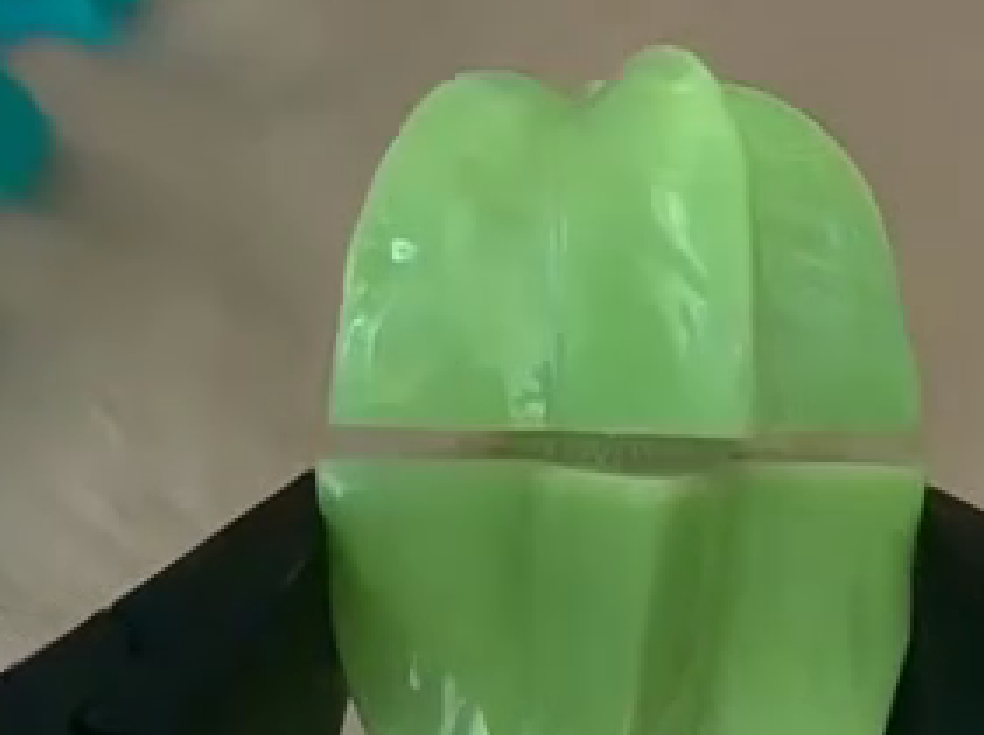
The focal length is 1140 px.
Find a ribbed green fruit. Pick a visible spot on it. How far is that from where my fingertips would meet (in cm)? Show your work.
Where the fingertips would meet: at (624, 527), depth: about 11.0 cm
Ribbed green fruit: at (625, 512), depth: about 8.2 cm
Ahead = object depth - fingertip depth = 8.2 - 11.0 = -2.8 cm
Right of the fingertips: about -0.2 cm
Down from the fingertips: about -0.6 cm
Straight-line distance = sqrt(ahead^2 + right^2 + down^2) = sqrt((-2.8)^2 + (-0.2)^2 + (-0.6)^2) = 2.9 cm
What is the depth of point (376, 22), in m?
0.169
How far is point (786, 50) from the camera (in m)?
0.165
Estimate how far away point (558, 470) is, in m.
0.084
